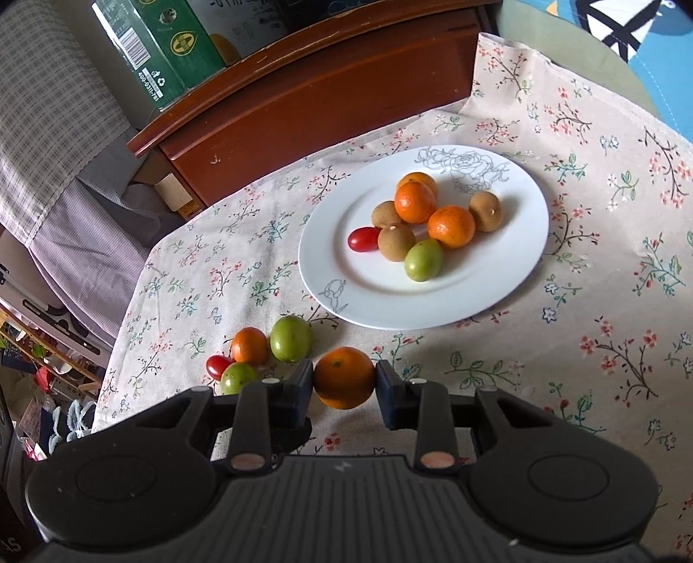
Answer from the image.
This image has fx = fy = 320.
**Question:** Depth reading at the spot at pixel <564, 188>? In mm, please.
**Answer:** 216 mm

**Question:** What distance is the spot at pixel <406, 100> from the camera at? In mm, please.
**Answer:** 333 mm

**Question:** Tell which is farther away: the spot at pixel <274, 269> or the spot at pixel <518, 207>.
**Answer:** The spot at pixel <274, 269>

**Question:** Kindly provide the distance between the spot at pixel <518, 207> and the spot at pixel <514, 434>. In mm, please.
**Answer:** 204 mm

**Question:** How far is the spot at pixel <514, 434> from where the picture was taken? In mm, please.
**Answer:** 61 mm

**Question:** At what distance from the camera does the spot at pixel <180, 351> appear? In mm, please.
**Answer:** 292 mm

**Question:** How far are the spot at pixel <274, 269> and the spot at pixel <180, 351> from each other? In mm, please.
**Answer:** 127 mm

